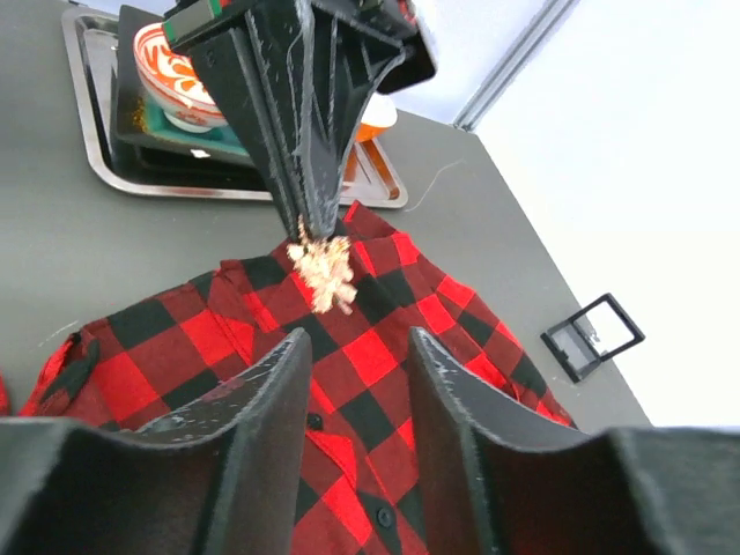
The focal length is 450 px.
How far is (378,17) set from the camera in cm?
18.8

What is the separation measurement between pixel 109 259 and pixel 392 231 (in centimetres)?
26.7

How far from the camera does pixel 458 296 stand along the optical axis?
1.631 ft

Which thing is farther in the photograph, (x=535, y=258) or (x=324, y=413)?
(x=535, y=258)

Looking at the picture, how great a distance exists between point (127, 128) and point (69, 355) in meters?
0.214

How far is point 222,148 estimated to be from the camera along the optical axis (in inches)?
17.22

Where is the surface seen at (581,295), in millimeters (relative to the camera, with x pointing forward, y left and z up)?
(678, -317, -21)

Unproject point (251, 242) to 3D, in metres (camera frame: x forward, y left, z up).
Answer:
(0.411, 0.107, 0.035)

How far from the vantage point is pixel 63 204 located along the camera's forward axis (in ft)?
1.106

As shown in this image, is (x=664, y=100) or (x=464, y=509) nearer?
(x=464, y=509)

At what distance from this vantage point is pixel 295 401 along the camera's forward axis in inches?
4.40

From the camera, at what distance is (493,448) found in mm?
61

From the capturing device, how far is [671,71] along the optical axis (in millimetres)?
599

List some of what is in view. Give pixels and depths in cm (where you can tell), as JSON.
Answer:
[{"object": "garment", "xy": [162, 335], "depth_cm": 31.3}, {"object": "patterned bowl", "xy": [174, 81]}, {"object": "brooch", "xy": [324, 272], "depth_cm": 16.1}]

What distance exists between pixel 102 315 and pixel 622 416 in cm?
57.1

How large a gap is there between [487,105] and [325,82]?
2.505 feet

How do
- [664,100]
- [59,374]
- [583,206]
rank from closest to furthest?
[59,374], [664,100], [583,206]

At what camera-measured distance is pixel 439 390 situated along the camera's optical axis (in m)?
0.097
